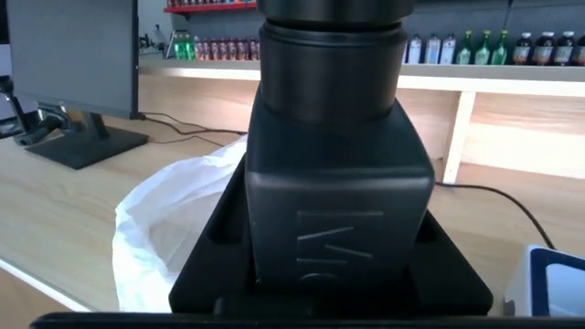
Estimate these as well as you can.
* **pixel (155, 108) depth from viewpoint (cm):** 87.5
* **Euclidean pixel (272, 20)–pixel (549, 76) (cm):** 53.4
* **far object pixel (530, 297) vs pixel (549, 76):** pixel (549, 76)
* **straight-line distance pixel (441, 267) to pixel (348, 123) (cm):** 4.3
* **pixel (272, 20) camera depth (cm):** 6.3
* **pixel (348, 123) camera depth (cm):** 6.8
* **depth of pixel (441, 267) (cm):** 7.4
